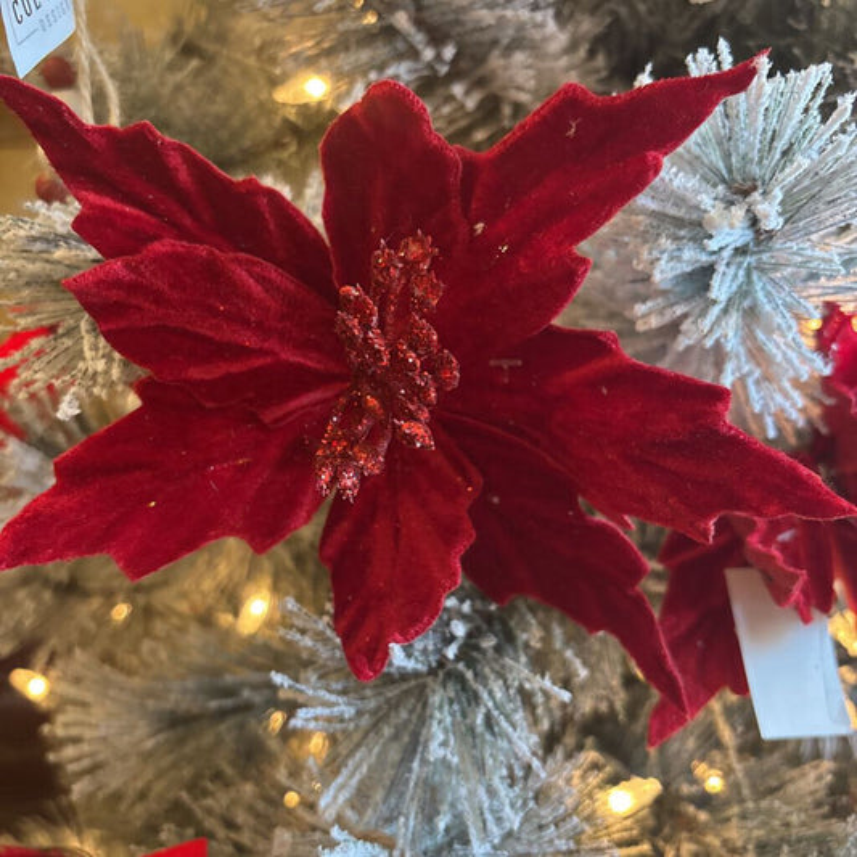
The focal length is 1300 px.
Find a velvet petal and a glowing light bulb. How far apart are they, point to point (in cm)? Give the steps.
Velvet petal: at (637, 434), depth ≈ 38.3 cm
Glowing light bulb: at (634, 795), depth ≈ 46.1 cm
Difference in the image plane ≈ 12.9 cm
Depth difference = 46.1 − 38.3 = 7.8 cm
Straight-line distance = √(difference in the image plane² + depth difference²) = √(12.9² + 7.8²) = 15.1 cm
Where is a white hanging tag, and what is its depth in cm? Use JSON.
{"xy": [787, 664], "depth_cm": 44.4}
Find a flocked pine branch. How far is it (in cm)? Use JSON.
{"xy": [161, 724], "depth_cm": 46.1}
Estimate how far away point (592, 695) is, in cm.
46.8
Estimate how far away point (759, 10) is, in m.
0.447
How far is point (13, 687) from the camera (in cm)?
46.0
